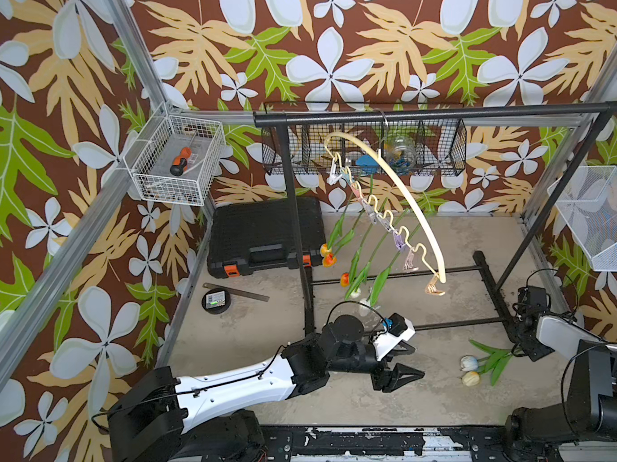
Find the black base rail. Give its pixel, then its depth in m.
(323, 445), 0.768 m
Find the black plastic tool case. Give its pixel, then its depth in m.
(249, 235), 1.068 m
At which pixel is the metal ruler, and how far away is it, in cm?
(243, 294), 101.8 cm
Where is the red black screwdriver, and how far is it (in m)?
(178, 166), 0.810 m
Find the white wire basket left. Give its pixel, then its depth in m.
(174, 160), 0.818 m
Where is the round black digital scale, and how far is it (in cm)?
(215, 301), 97.7 cm
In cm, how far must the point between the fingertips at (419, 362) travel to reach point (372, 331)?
14.6
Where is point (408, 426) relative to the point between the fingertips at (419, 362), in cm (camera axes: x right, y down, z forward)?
-0.6, 19.3, 10.7
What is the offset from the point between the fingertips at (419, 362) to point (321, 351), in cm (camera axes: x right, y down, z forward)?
-19.4, -5.1, -9.4
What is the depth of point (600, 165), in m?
0.895
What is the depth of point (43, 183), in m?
0.576
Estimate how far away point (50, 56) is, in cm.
59.6
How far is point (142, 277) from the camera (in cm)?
85.5
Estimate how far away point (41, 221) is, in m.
0.569
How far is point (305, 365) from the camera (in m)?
0.581
